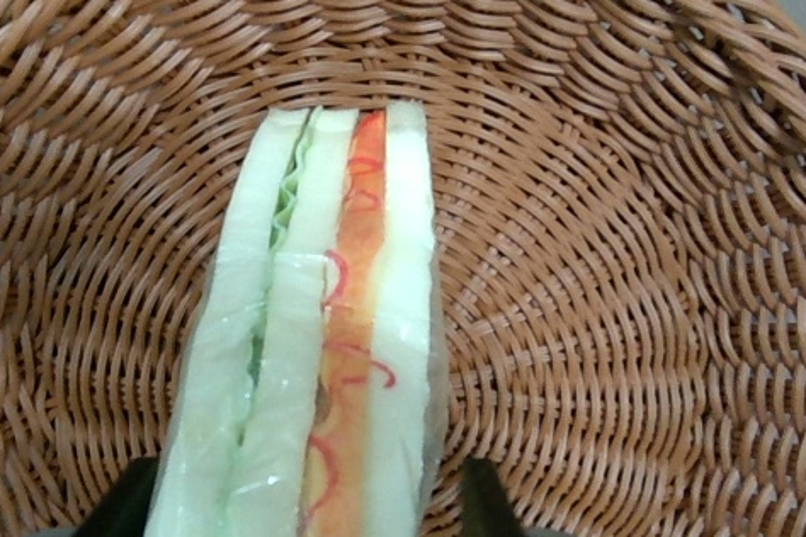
wrist-cam vertical offset from the gripper's centerline to the sandwich at (312, 415) = up by 31 mm
